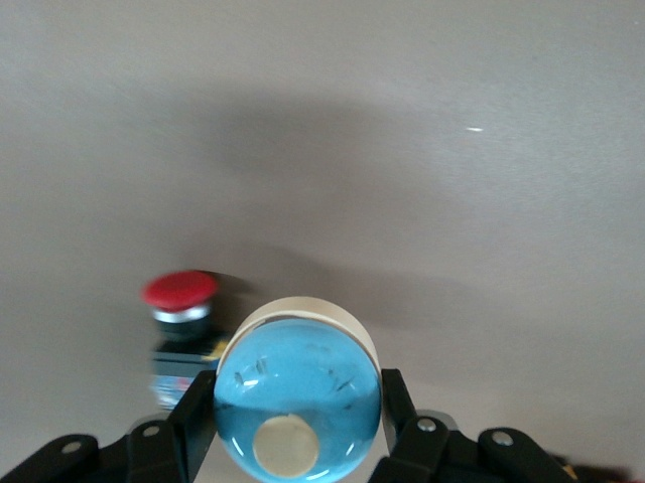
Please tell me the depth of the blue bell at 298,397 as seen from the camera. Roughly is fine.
Close to 120 millimeters.
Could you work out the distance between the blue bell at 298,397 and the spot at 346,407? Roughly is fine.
About 15 millimeters.
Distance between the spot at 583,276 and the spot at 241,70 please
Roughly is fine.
Straight line: 210 millimeters.
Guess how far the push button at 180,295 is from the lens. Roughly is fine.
About 210 millimeters.
